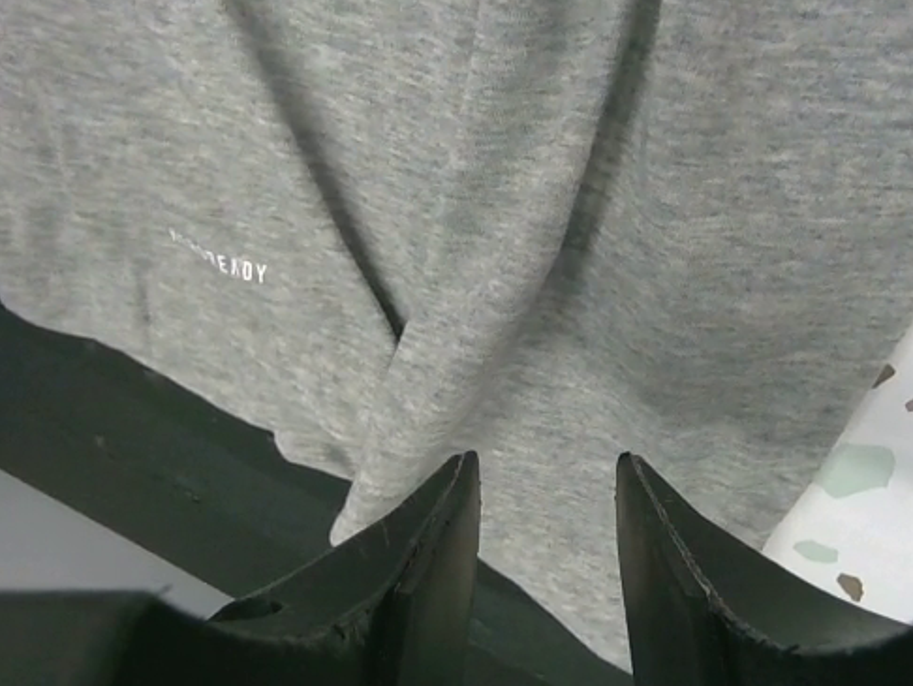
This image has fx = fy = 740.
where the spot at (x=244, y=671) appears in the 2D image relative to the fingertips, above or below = Below.
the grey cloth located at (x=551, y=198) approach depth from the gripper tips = 4 centimetres.
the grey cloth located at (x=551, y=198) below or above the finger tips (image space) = Above.
